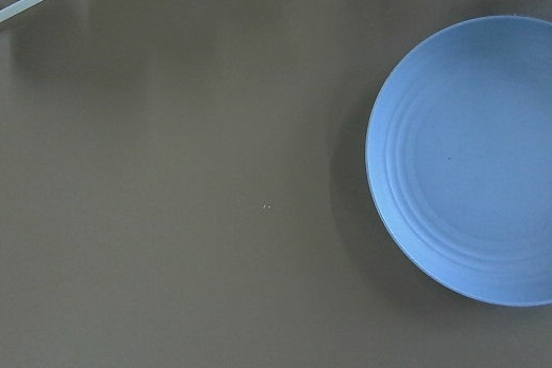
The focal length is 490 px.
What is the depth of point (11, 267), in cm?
41.2
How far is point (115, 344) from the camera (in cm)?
40.2
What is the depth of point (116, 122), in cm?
42.3
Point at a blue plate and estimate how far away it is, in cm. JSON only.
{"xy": [477, 133], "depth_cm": 40.9}
